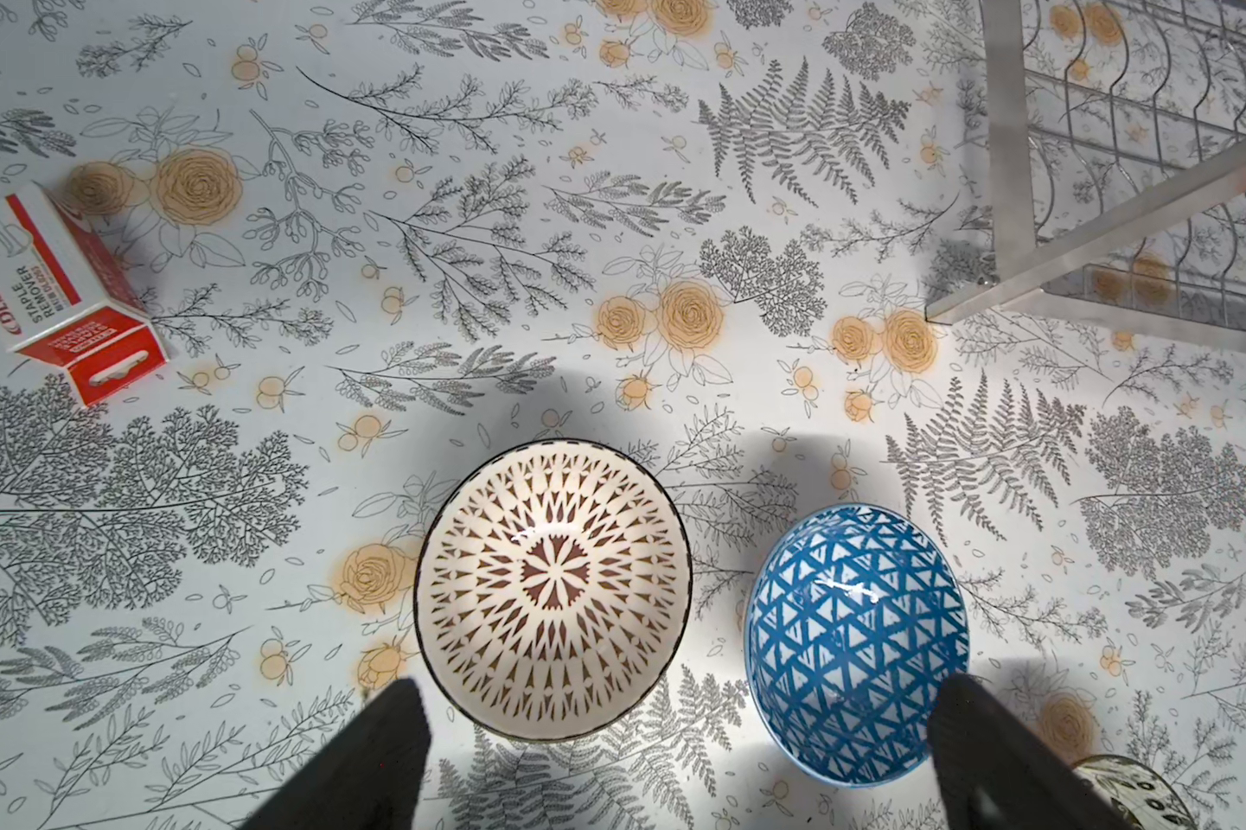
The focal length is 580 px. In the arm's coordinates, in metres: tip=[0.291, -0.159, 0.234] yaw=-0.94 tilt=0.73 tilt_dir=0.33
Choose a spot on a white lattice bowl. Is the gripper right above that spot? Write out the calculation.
White lattice bowl: pixel (555, 590)
Spot straight below the gripper: (564, 576)
Offset right in the picture ≈ -0.005 m
Offset up in the picture ≈ -0.006 m
Picture right, in the arm's axes = (cos(yaw), sin(yaw)) = (cos(-0.94), sin(-0.94)) = (0.590, -0.808)
Picture up, in the arm's axes = (-sin(yaw), cos(yaw)) = (0.808, 0.590)
Move = offset right · picture right + offset up · picture up = -0.005 · (0.590, -0.808) + (-0.006) · (0.808, 0.590) = (-0.008, 0.001) m
Goal = tip + move = (0.291, -0.159) + (-0.008, 0.001) = (0.283, -0.158) m
Length of the move = √((-0.008)² + 0.001²) = 0.008 m
Lined up (within 0.02 m)? 0.008 < 0.02, so yes
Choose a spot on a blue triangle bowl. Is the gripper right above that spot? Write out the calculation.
Blue triangle bowl: pixel (855, 643)
Spot straight below the gripper: (564, 576)
Offset right in the picture ≈ 0.157 m
Offset up in the picture ≈ -0.037 m
Picture right, in the arm's axes = (cos(yaw), sin(yaw)) = (cos(-0.94), sin(-0.94)) = (0.590, -0.808)
Picture up, in the arm's axes = (-sin(yaw), cos(yaw)) = (0.808, 0.590)
Move = offset right · picture right + offset up · picture up = 0.157 · (0.590, -0.808) + (-0.037) · (0.808, 0.590) = (0.063, -0.149) m
Goal = tip + move = (0.291, -0.159) + (0.063, -0.149) = (0.354, -0.308) m
Length of the move = √(0.063² + (-0.149)²) = 0.162 m
Lined up (within 0.02 m)? 0.162 ≥ 0.02, so no
